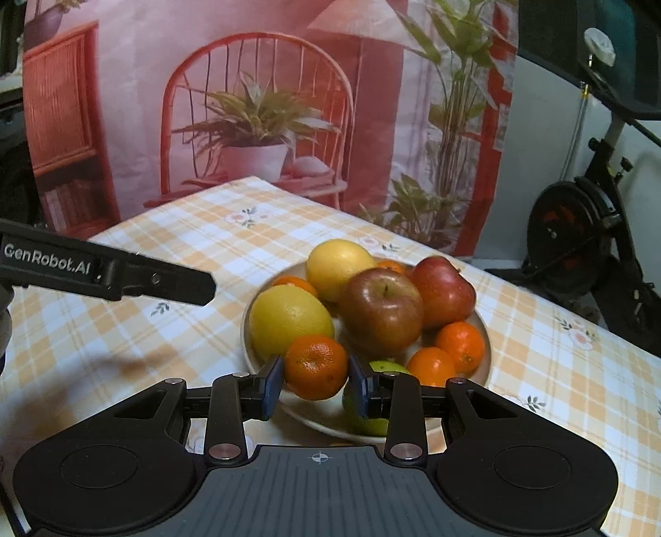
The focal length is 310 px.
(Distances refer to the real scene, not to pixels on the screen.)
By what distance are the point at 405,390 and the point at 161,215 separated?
0.466 meters

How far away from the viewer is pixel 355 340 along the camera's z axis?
21.3cm

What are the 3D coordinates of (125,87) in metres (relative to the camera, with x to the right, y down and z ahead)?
(-0.376, -0.395, 0.422)

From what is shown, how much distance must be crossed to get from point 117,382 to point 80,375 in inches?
1.70

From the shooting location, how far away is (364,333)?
20.2 cm

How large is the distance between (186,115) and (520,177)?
1324 millimetres

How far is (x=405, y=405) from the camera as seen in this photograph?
0.079 meters

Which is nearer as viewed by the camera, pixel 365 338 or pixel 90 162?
pixel 365 338

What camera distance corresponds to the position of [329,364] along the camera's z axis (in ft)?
0.437

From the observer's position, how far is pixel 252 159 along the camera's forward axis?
1.975 feet

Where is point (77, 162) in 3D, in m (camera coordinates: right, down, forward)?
(-0.507, -0.268, 0.464)

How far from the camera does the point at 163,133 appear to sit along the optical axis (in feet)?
1.679

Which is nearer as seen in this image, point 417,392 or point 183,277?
point 417,392

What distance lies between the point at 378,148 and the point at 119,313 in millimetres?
640

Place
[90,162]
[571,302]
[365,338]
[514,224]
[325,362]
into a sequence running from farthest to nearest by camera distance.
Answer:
1. [514,224]
2. [571,302]
3. [90,162]
4. [365,338]
5. [325,362]

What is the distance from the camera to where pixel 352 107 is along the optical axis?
0.590 metres

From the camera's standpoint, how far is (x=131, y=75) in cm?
41.2

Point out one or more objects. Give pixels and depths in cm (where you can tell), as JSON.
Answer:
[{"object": "beige plate", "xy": [482, 331], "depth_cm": 22.5}, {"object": "tangerine", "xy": [316, 367], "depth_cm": 13.2}, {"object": "printed curtain", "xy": [248, 103], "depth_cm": 52.9}, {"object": "green apple", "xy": [382, 368]}]
